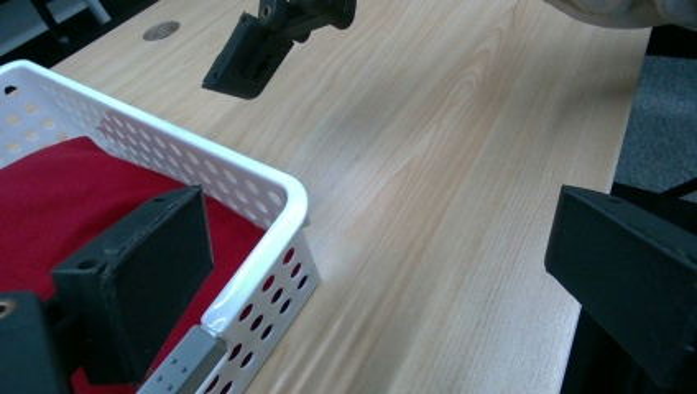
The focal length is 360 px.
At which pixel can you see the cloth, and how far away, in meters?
(50, 189), 0.218 meters

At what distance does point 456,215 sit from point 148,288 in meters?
0.19

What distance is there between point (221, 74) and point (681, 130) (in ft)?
4.58

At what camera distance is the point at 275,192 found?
16.0 centimetres

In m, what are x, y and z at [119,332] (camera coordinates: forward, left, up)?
(0.059, 0.038, -0.023)

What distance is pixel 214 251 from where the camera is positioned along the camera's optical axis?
7.59 inches

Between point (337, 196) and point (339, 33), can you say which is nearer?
point (337, 196)

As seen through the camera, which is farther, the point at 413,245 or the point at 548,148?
the point at 548,148

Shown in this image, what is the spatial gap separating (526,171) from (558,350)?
0.378 ft

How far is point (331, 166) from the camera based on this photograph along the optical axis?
0.27 meters

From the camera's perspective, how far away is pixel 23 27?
1477 mm

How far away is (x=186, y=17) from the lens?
0.48m

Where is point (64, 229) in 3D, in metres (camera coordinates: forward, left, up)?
(0.201, 0.160, -0.019)

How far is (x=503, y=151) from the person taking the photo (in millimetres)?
252

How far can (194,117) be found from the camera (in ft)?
1.09

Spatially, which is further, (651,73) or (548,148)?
(651,73)

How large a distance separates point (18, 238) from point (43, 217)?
0.02m

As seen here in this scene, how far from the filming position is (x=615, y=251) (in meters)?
0.07
